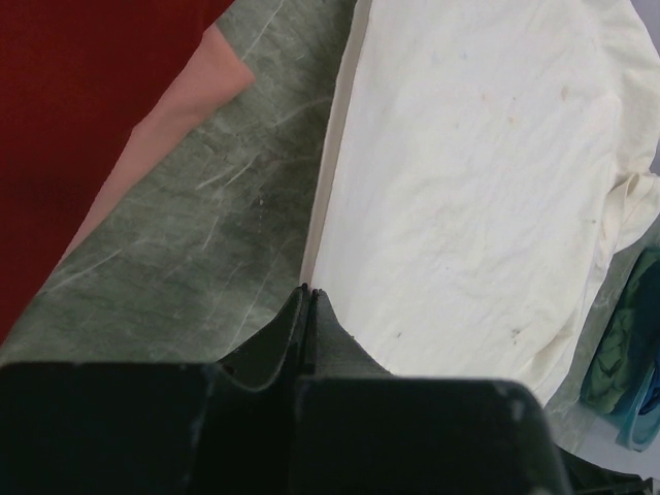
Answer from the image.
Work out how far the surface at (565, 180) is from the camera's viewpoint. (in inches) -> 16.8 inches
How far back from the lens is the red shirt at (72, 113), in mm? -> 127 millimetres
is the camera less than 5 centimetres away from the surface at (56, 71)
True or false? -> false
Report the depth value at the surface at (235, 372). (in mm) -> 73 millimetres
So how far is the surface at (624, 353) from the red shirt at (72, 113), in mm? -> 788 millimetres
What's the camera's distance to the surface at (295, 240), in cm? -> 26.1 centimetres
